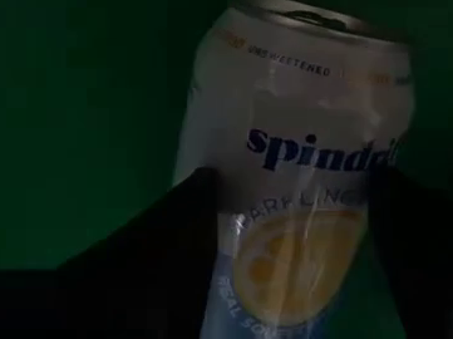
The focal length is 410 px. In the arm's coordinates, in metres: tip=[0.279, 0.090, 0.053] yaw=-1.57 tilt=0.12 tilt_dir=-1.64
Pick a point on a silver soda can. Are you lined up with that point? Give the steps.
Silver soda can: at (301, 96)
Spot straight below the gripper: (287, 188)
Gap right in the picture: about 0.002 m
Gap up in the picture: about 0.027 m
Picture right, in the arm's axes = (cos(yaw), sin(yaw)) = (cos(-1.57), sin(-1.57)) = (0.001, -1.000)
Picture up, in the arm's axes = (-sin(yaw), cos(yaw)) = (1.000, 0.001)
Move = gap right * picture right + gap up * picture up = 0.002 * (0.001, -1.000) + 0.027 * (1.000, 0.001) = (0.027, -0.002) m
Goal = tip + move = (0.279, 0.090) + (0.027, -0.002) = (0.306, 0.088) m
Length of the move = sqrt(0.027^2 + (-0.002)^2) = 0.027 m
Lined up (within 0.02 m)? 0.027 >= 0.02, so no
